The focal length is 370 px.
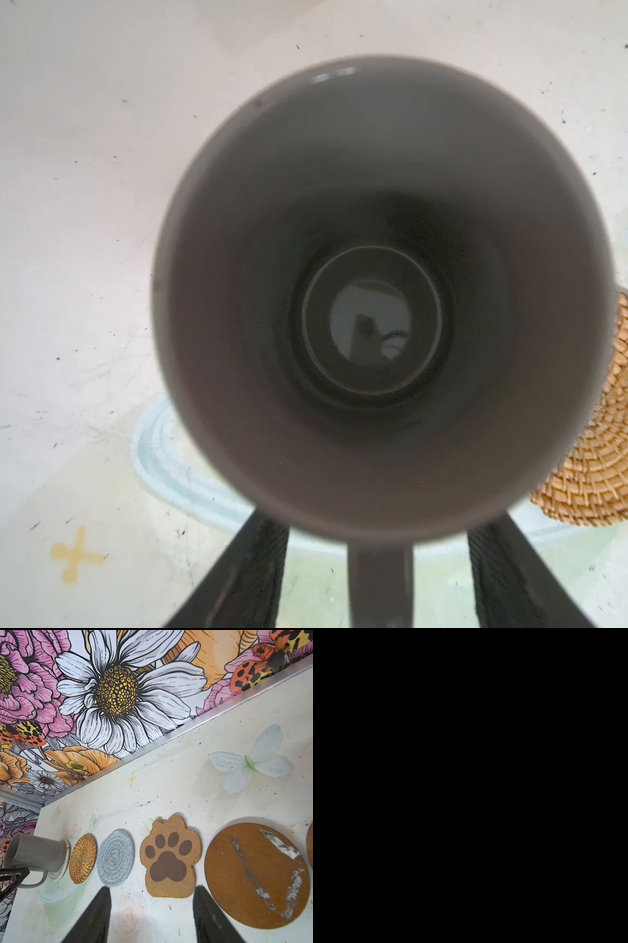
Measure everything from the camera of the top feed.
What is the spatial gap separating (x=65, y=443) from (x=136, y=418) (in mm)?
33

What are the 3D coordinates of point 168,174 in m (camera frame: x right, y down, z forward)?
(-0.070, -0.065, 0.199)

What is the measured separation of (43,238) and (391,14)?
0.675 feet

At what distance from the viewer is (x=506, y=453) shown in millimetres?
66

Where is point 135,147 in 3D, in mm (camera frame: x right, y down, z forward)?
(-86, -78, 202)

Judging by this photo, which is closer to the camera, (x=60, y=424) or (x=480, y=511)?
(x=480, y=511)

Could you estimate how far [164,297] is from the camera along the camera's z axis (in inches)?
2.64

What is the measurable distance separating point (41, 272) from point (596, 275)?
231mm

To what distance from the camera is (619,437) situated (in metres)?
0.157

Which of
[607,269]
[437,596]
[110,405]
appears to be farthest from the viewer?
[110,405]

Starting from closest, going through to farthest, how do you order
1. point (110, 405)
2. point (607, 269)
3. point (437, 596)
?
point (607, 269)
point (437, 596)
point (110, 405)

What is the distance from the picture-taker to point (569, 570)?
0.162 m

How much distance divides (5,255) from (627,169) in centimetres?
31.7

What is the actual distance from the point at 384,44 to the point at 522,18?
0.255 feet

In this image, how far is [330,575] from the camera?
0.584 feet

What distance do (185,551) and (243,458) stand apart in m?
0.152

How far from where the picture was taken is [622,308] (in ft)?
0.523

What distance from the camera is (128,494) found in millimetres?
193

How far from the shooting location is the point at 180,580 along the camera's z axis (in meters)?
0.188

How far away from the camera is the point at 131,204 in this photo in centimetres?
20.0

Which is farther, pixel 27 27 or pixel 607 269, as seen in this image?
pixel 27 27

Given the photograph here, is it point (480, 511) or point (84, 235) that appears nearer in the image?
point (480, 511)

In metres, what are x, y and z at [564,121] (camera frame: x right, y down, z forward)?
(0.134, -0.096, 0.172)
